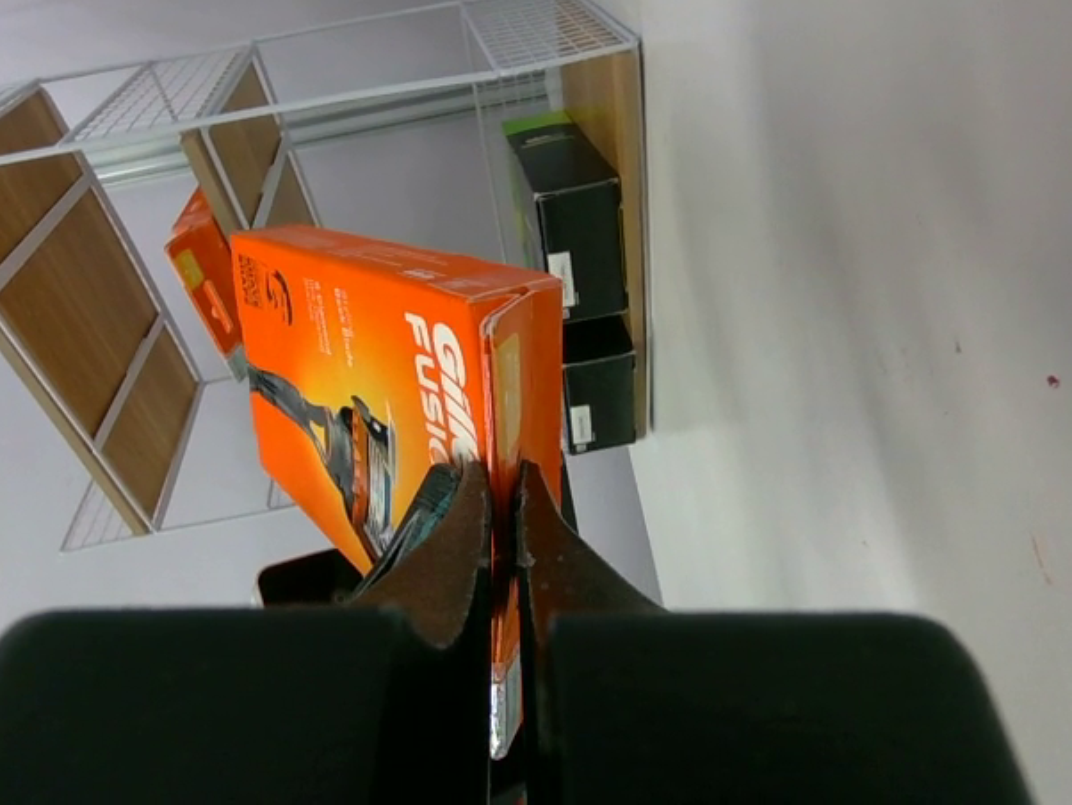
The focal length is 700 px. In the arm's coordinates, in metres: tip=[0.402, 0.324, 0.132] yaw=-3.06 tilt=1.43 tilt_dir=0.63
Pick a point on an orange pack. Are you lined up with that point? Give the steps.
Orange pack: pixel (403, 360)
Where the gripper would land if lowered vertically: (1043, 380)
Offset right in the image ≈ -0.031 m
Offset up in the image ≈ -0.012 m (as if seen from straight overhead; perspective puts the point's pixel above the landing spot)
Image right, in the arm's axes = (cos(yaw), sin(yaw)) = (cos(-3.06), sin(-3.06)) = (-0.997, -0.082)
Image up, in the arm's axes = (-sin(yaw), cos(yaw)) = (0.082, -0.997)
Move = offset right * image right + offset up * image up = -0.031 * (-0.997, -0.082) + (-0.012) * (0.082, -0.997) = (0.030, 0.015) m
New position = tip + move = (0.402, 0.324) + (0.030, 0.015) = (0.432, 0.339) m
Length of the move = sqrt(0.030^2 + 0.015^2) = 0.034 m
Lined up (within 0.02 m)? 0.034 >= 0.02, so no
